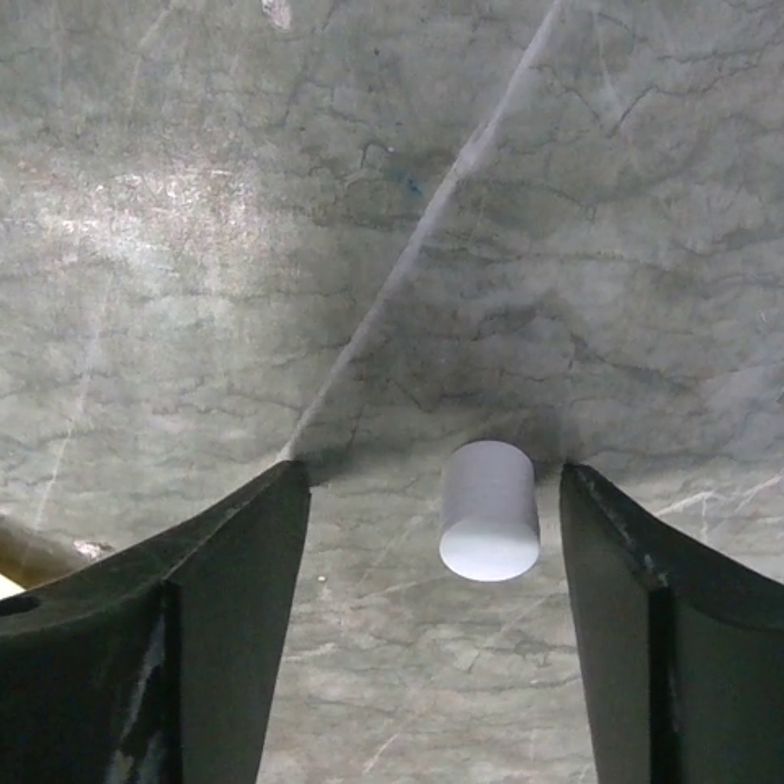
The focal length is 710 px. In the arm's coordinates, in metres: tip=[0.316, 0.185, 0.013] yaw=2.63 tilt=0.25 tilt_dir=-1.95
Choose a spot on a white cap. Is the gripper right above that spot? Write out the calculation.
White cap: at (490, 523)
Going straight down, the gripper lands at: (434, 477)
Offset right in the image ≈ 0.012 m
Offset up in the image ≈ 0.005 m, ignoring height (the point only appears below the landing spot because of the viewpoint)
Image right, in the arm's axes = (cos(yaw), sin(yaw)) = (cos(2.63), sin(2.63)) = (-0.872, 0.490)
Image up, in the arm's axes = (-sin(yaw), cos(yaw)) = (-0.490, -0.872)
Move = offset right · image right + offset up · image up = 0.012 · (-0.872, 0.490) + 0.005 · (-0.490, -0.872) = (-0.013, 0.002) m
Goal = tip + move = (0.316, 0.185) + (-0.013, 0.002) = (0.303, 0.187) m
Length of the move = √((-0.013)² + 0.002²) = 0.013 m
Lined up (within 0.02 m)? 0.013 < 0.02, so yes
